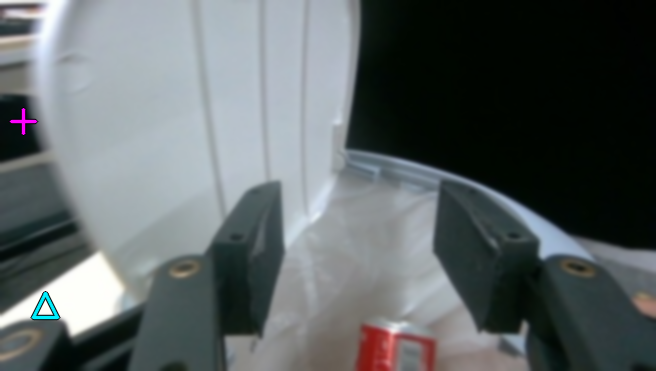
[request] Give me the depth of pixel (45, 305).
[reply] 40.8 cm
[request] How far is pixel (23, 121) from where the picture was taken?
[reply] 74.2 cm
